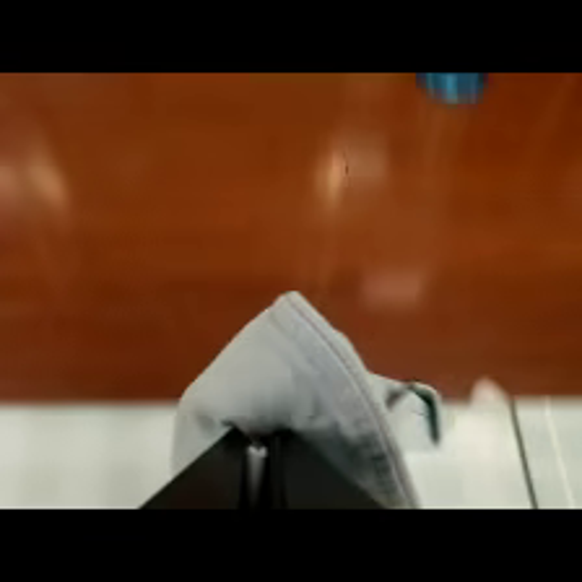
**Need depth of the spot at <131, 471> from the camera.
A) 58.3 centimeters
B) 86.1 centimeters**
A

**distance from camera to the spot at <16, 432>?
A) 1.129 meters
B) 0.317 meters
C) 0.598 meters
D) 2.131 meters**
C

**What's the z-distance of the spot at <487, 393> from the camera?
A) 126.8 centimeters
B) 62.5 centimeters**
B

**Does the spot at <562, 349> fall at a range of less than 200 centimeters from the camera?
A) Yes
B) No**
A

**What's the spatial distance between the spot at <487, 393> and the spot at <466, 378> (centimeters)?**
2.7 centimeters

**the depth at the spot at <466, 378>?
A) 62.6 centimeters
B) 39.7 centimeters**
A

